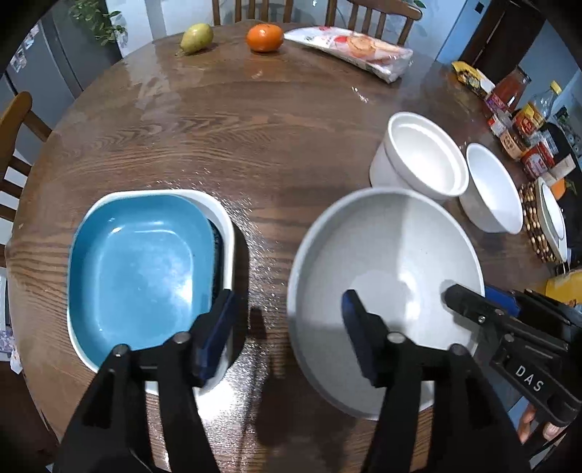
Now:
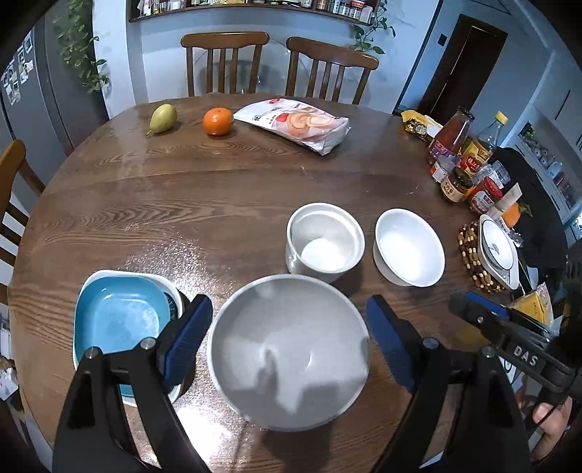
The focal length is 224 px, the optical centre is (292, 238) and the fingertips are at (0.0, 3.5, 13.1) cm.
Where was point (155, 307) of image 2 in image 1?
[188, 240]
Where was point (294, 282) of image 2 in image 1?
[406, 200]
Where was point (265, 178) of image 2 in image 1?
[327, 93]
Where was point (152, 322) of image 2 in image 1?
[183, 263]
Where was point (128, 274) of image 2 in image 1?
[149, 193]
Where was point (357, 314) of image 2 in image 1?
[472, 251]
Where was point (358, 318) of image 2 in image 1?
[472, 255]
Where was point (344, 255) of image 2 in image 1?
[446, 178]
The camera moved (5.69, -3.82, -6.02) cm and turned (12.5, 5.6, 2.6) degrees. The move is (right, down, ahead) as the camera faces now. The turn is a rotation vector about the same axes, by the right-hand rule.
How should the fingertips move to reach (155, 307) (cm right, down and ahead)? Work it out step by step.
Match in image 1: (188, 240)
Lens distortion: too large to triangulate
Depth ≈ 19.7 cm
Right of the camera ≈ -14.6 cm
Down from the camera ≈ 7.4 cm
Offset = (right, down, depth) − fingertips = (-14.6, 7.4, 19.7) − (0.0, 3.5, 13.1) = (-14.6, 3.9, 6.6) cm
Would the fingertips close on that exact spot? no
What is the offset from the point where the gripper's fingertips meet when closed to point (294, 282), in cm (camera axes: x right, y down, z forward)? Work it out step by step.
Match in image 1: (406, 200)
Lens distortion: large, but it has little effect on this depth
Without the rotation = (406, 200) rotated by (-12.5, -5.6, -2.6) degrees = (378, 245)
Disparity in x = 378 − 294 = 84 px
Pixels from centre = 378 − 292 = 86 px
Depth = (focal length × move right − pixels from centre × move ahead) ÷ disparity = (224 × 5.69 − 86 × (-6.02)) ÷ 84 = (1274.56 − (-517.72)) ÷ 84 = 1792.28 ÷ 84 = 21.3 cm
Right of the camera = (x − centre x) × depth ÷ focal length = (294 − 292) × 21.3 ÷ 224 = 0.2 cm
Down from the camera = (y − centre y) × depth ÷ focal length = (282 − 238) × 21.3 ÷ 224 = 4.2 cm
Offset = (right, down, depth) − fingertips = (0.2, 4.2, 21.3) − (0.0, 3.5, 13.1) = (0.2, 0.7, 8.2) cm
Would the fingertips close on that exact spot? no
